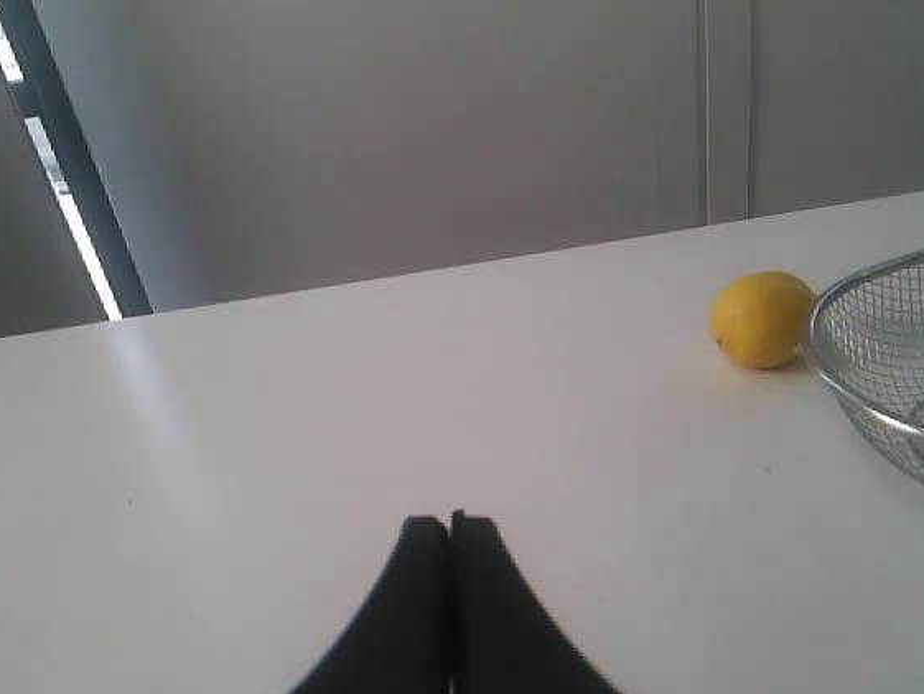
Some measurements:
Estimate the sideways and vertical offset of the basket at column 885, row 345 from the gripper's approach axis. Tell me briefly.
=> It's 0.260 metres to the right and 0.088 metres down.
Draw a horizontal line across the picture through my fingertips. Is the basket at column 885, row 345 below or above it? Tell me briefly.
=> The basket at column 885, row 345 appears above the fingertips in the picture.
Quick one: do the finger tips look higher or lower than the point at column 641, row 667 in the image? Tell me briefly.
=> In the image, the finger tips appear higher than the point at column 641, row 667.
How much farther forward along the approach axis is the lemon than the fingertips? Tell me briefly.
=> Something like 0.344 metres.
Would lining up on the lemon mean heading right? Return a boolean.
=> True
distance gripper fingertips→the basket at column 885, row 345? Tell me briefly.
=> Something like 0.444 metres.
